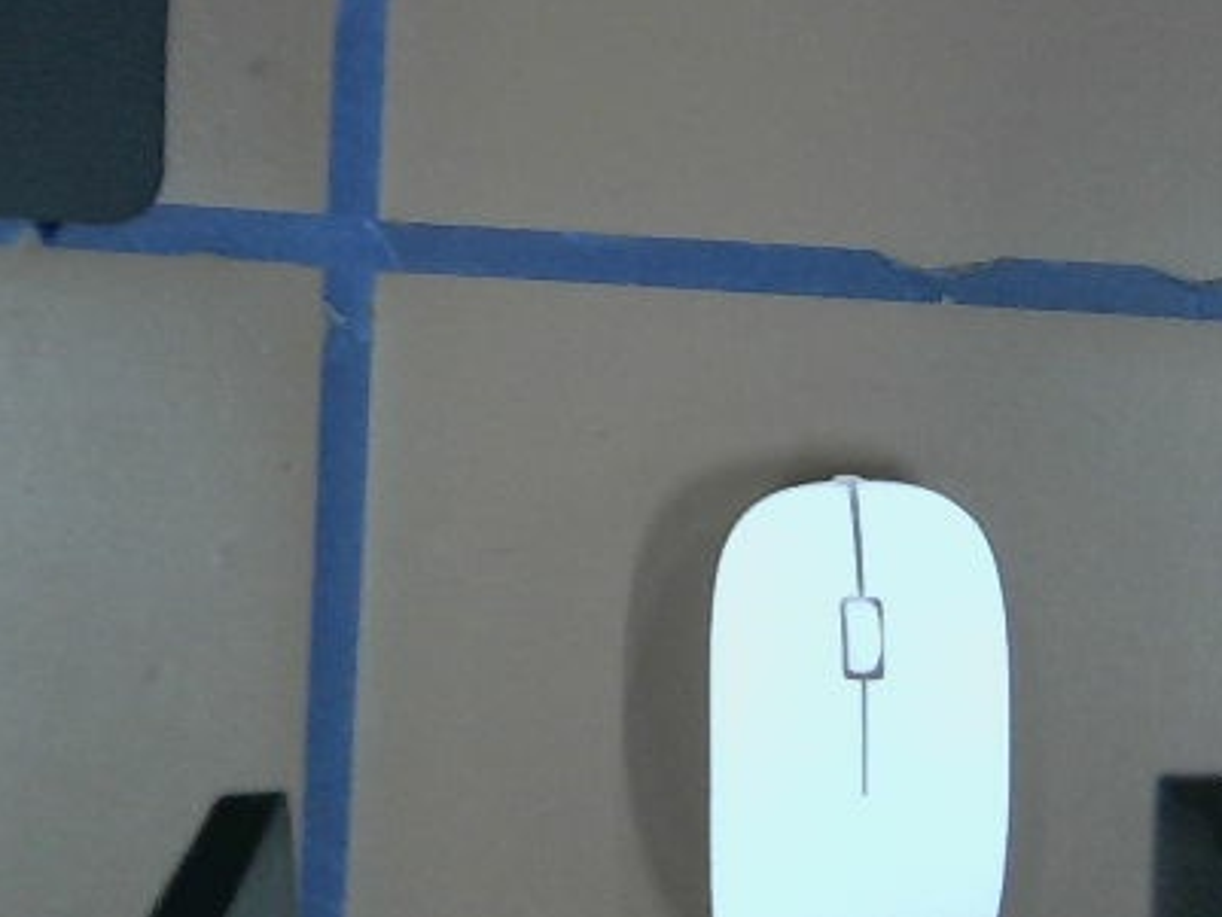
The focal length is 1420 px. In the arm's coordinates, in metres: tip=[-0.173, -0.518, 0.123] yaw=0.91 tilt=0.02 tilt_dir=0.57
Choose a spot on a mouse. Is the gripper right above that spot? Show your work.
Mouse: at (857, 686)
Spot straight below the gripper: (661, 519)
Gap right in the picture: about 0.034 m
Gap up in the picture: about -0.026 m
Picture right, in the arm's axes = (cos(yaw), sin(yaw)) = (cos(0.91), sin(0.91)) = (0.614, 0.790)
Picture up, in the arm's axes = (-sin(yaw), cos(yaw)) = (-0.790, 0.614)
Move = gap right * picture right + gap up * picture up = 0.034 * (0.614, 0.790) + (-0.026) * (-0.790, 0.614) = (0.041, 0.011) m
New position = tip + move = (-0.173, -0.518) + (0.041, 0.011) = (-0.132, -0.507) m
Length of the move = sqrt(0.041^2 + 0.011^2) = 0.042 m
Lined up (within 0.02 m)? 0.042 >= 0.02, so no
